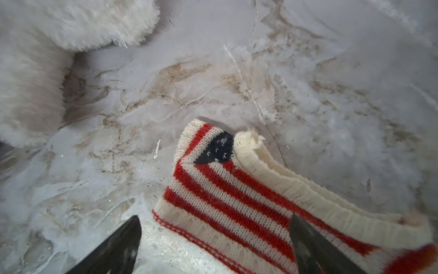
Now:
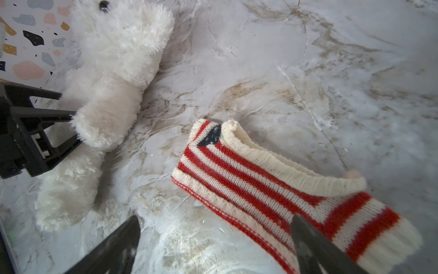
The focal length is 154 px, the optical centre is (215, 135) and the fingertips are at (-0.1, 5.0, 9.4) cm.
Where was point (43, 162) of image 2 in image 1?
out of view
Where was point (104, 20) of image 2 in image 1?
out of view
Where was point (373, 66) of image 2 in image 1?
[318, 55]
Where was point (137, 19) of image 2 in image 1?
out of view
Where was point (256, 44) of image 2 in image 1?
[201, 13]
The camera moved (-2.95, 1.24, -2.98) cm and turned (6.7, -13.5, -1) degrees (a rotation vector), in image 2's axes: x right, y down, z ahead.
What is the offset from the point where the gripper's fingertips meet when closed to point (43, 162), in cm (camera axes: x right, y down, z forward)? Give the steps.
In image 1: out of view, so can't triangulate
Depth by eye ≈ 16.4 cm
Right of the camera ≈ -18.4 cm
Down from the camera ≈ 2.7 cm
From the fingertips = (right, down, depth) - fingertips = (-18.4, 2.7, 16.4) - (-0.1, 5.0, 9.4) = (-18.3, -2.3, 7.0) cm
Would closing now pinch that exact spot? no
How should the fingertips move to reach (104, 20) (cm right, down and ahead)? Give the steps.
In image 1: out of view, so can't triangulate
Depth by eye ≈ 19.8 cm
Right of the camera ≈ -14.3 cm
Down from the camera ≈ -13.9 cm
From the fingertips = (right, down, depth) - fingertips = (-14.3, -13.9, 19.8) - (-0.1, 5.0, 9.4) = (-14.2, -18.9, 10.4) cm
Would closing now pinch that exact spot? no
